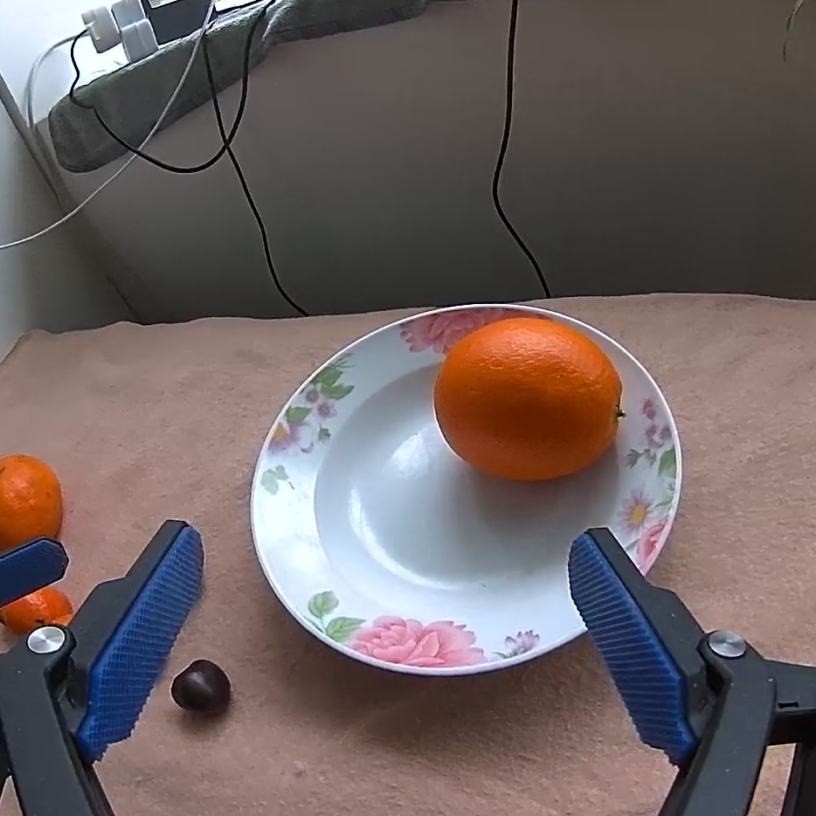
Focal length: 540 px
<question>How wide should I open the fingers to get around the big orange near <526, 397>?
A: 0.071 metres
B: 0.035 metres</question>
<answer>A: 0.071 metres</answer>
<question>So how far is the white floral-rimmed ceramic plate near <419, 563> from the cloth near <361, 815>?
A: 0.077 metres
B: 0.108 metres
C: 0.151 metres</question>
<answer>B: 0.108 metres</answer>
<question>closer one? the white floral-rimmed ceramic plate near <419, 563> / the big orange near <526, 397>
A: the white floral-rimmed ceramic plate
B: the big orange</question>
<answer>B: the big orange</answer>
